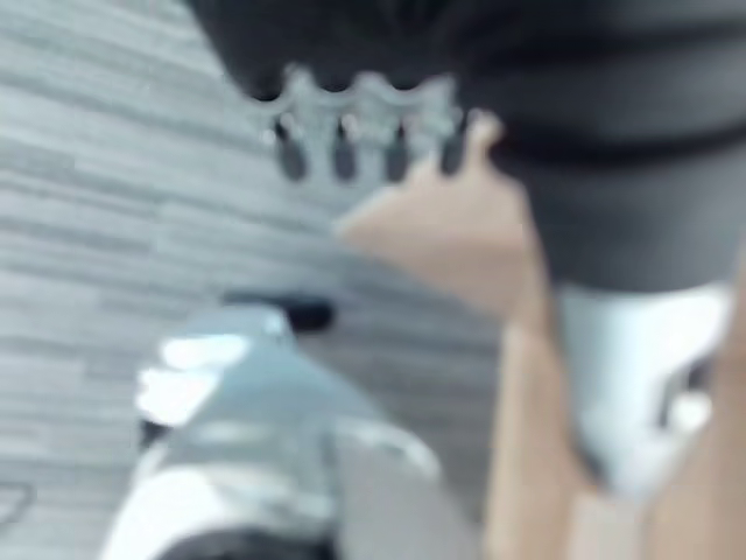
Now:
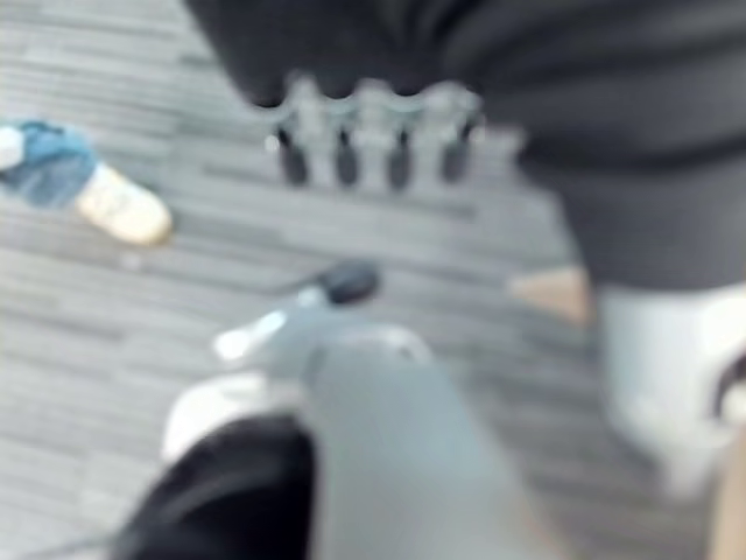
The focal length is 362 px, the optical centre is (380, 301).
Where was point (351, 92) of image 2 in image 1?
on the gripper
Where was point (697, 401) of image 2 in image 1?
moved
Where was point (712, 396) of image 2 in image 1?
moved
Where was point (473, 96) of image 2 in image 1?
moved
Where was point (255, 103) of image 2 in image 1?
on the gripper
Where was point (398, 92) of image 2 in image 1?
on the gripper
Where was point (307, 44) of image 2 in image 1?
on the gripper
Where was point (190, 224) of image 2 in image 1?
out of view
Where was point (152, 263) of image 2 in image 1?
out of view
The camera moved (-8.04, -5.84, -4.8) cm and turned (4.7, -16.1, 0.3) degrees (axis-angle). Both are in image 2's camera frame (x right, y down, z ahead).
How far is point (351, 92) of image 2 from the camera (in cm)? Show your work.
In image 1: it moves with the camera, so can't triangulate
Depth ≈ 9.4 cm
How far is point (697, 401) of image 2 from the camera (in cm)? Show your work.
In image 1: it moved, so can't triangulate
Depth ≈ 16.2 cm
